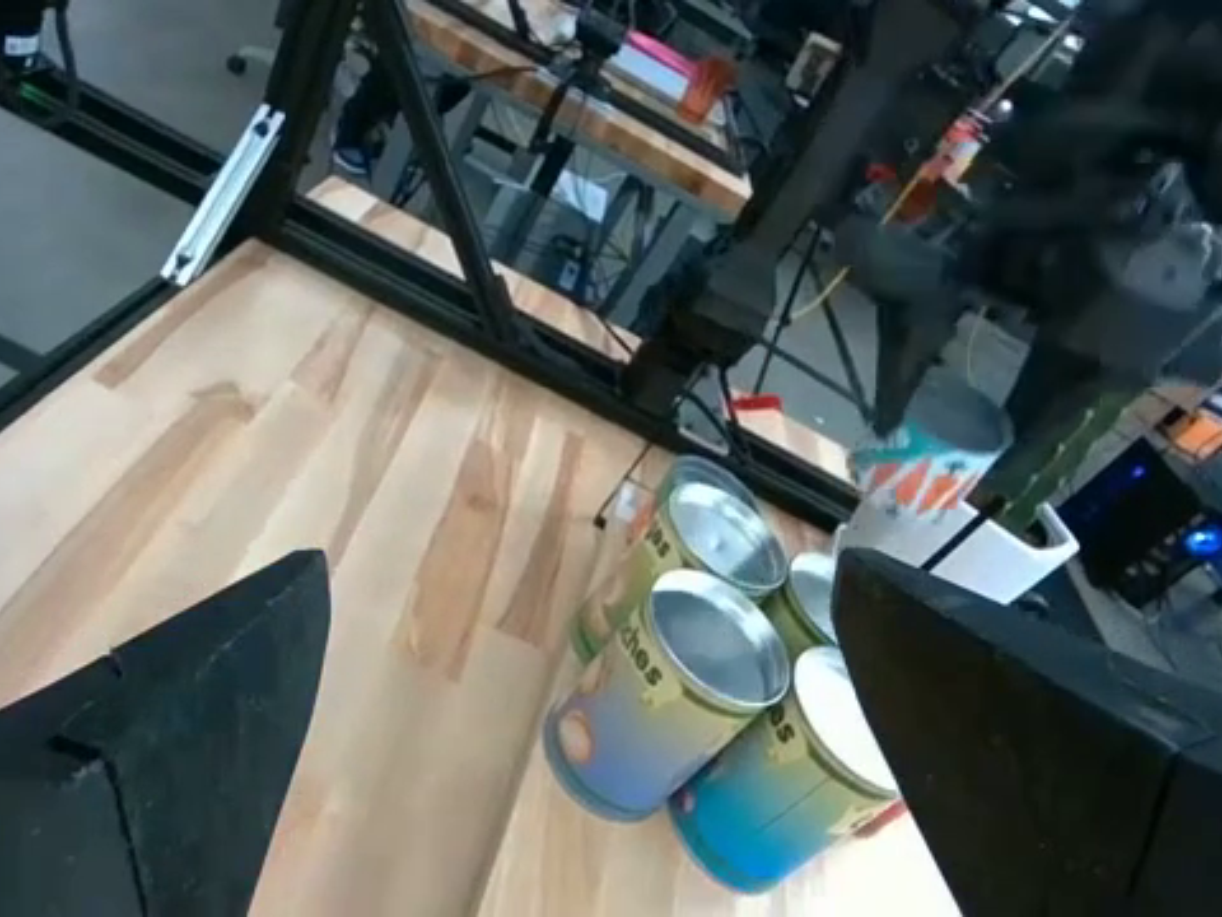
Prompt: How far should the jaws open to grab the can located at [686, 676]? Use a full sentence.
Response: Edge to edge, the can located at [686, 676] spans 5.9 centimetres.

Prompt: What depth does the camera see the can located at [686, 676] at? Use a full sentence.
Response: From the lens, the can located at [686, 676] is about 32.2 centimetres away.

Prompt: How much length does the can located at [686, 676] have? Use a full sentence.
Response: The length of the can located at [686, 676] is about 11.5 centimetres.

